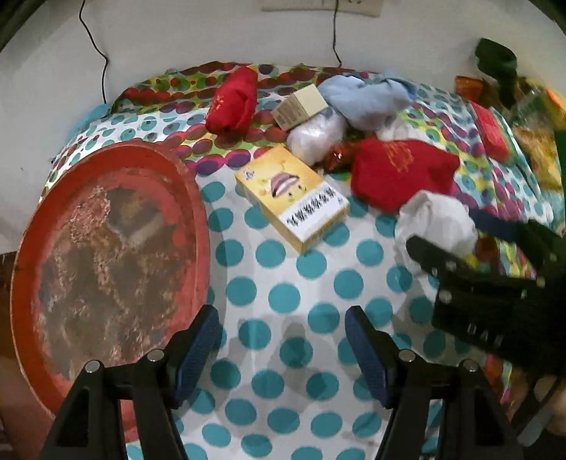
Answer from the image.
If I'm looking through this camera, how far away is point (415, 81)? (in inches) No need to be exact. Roughly 12 in
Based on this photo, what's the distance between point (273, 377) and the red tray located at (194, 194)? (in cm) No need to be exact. Roughly 15 cm
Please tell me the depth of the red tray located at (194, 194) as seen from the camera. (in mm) Roughly 174 mm
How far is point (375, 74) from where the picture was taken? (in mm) Roughly 304 mm
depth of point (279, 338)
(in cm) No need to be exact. Roughly 16 cm
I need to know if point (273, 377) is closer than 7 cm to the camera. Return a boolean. False
